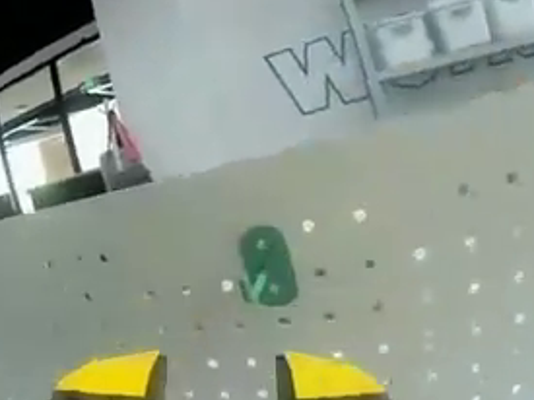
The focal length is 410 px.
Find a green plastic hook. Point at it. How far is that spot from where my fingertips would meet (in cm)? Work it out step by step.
Where the fingertips would meet: pixel (249, 329), depth ≈ 12.8 cm
Green plastic hook: pixel (267, 265), depth ≈ 20.7 cm
Ahead = object depth - fingertip depth = 20.7 - 12.8 = 7.9 cm
Right of the fingertips ≈ 1.6 cm
Down from the fingertips ≈ -0.2 cm
Total distance = √(ahead² + right² + down²) = √(7.9² + 1.6² + (-0.2)²) = 8.1 cm
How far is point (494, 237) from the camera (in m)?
0.163
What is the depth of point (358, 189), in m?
0.186
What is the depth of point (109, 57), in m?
2.865
